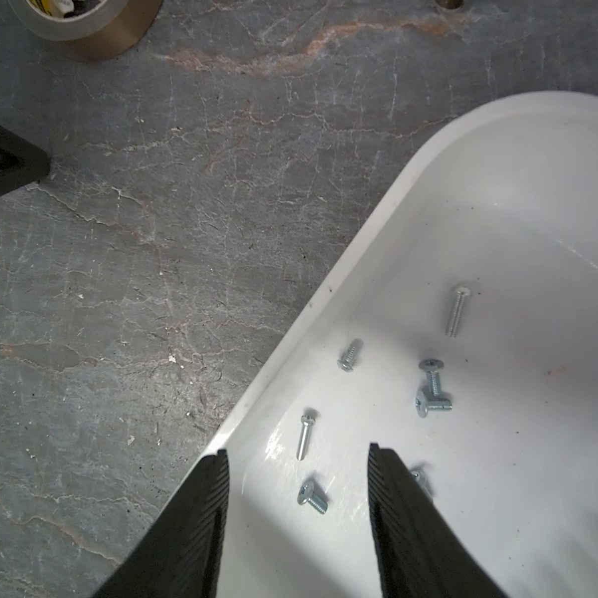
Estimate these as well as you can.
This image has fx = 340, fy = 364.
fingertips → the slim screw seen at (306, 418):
84 mm.
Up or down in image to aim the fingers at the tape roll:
Up.
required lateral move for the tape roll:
Left.
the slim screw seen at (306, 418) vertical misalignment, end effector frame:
49 mm down.
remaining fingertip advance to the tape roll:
170 mm.
